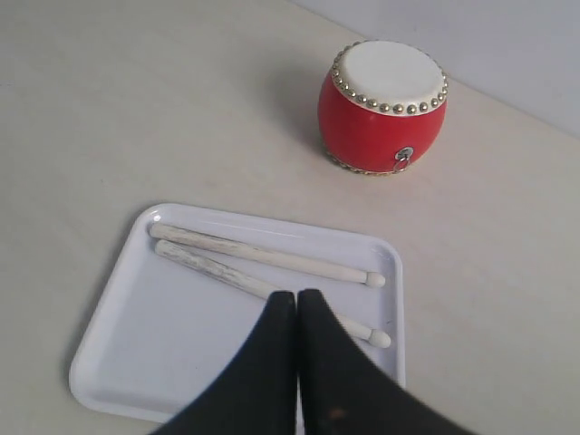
**Is the gap between the camera and the drum located at (383, 107) smaller than 0.2 meters? Return a boolean.**
false

**Is the gap between the camera and point (286, 111) smaller than 0.87 meters? Return a boolean.**
true

**Is the gap between the camera and the tray located at (163, 317) smaller than 0.78 meters? Return a boolean.**
true

**Is the gap between the camera and the sticks located at (264, 256) smaller than 0.8 meters? Return a boolean.**
true

**Is the gap between the camera and point (571, 305) smaller than 0.2 meters? Return a boolean.**
false

**Is the gap between the camera and point (214, 320) smaller than 0.6 meters? Return a boolean.**
true

**Which of point (78, 403) and point (174, 161) is at the greater distance from the camera?**
point (174, 161)

